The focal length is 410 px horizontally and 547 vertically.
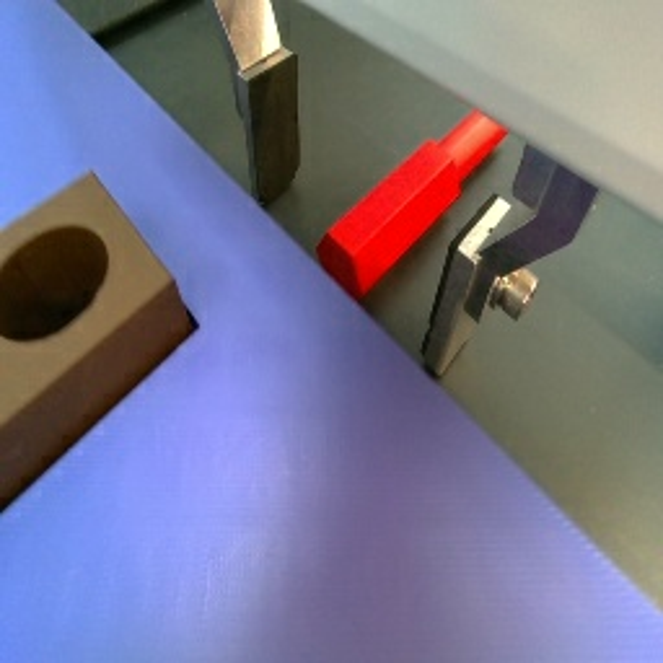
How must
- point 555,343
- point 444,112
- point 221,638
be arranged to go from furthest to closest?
point 444,112 > point 555,343 > point 221,638

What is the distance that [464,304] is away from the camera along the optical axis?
11.5 centimetres

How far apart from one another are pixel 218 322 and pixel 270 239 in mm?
18

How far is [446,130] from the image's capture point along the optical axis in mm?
189

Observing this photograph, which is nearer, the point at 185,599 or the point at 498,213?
the point at 185,599

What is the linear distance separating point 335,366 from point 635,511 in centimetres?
10.0

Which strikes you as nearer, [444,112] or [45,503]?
[45,503]

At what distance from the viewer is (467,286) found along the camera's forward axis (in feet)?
0.360

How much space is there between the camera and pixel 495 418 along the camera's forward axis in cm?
12.5

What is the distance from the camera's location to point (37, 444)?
2.42 inches

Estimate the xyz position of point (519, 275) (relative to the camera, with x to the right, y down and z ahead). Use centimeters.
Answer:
(5.3, -1.2, 11.0)

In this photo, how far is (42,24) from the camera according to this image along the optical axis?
0.126 metres

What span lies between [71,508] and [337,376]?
0.144ft

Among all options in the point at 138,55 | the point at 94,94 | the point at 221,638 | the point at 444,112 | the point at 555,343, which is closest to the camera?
the point at 221,638

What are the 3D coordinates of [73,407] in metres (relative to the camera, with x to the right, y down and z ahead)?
(-0.040, 0.009, 0.064)

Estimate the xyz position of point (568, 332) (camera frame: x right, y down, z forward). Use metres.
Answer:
(0.085, 0.000, 0.139)

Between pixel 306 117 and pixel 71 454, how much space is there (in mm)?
163

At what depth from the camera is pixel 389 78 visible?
0.209 meters

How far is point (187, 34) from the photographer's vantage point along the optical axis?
231 millimetres

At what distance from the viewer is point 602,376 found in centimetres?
13.1

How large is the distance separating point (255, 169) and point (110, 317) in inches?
4.29

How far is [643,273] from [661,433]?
0.170ft
